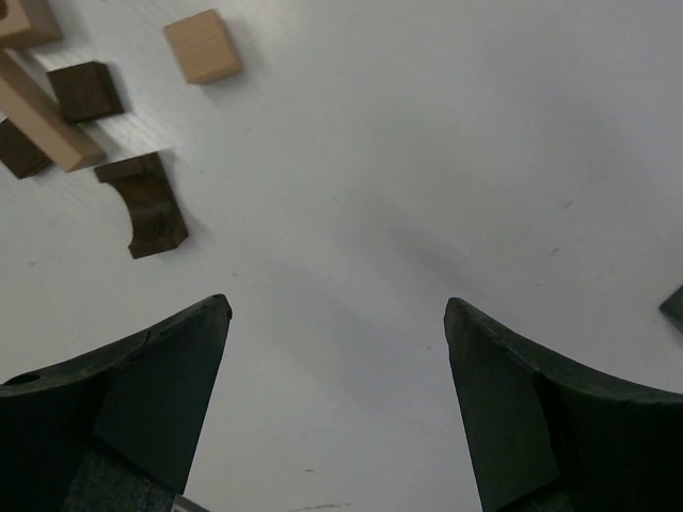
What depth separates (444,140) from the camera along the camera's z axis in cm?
28.9

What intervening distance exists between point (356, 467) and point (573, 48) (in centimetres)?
37.2

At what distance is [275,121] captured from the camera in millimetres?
275

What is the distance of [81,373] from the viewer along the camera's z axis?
3.10 inches

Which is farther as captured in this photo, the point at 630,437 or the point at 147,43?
the point at 147,43

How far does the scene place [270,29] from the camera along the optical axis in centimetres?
25.8

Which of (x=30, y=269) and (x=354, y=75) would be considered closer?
(x=354, y=75)

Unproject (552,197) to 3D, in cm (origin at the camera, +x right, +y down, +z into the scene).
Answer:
(15.0, -4.1, 30.9)

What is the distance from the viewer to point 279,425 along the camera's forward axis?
0.352m

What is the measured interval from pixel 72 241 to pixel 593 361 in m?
0.423

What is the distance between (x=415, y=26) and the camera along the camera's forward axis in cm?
26.4

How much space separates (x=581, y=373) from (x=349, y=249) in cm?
23.3

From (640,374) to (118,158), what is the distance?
0.456m

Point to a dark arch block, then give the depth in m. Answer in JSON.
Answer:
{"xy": [145, 204], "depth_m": 0.265}

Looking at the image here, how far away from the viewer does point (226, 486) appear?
14.55 inches

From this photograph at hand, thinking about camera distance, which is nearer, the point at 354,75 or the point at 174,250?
the point at 354,75

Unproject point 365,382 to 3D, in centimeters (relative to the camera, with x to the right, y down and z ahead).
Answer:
(1.3, 10.6, 34.6)

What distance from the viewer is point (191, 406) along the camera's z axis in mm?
117
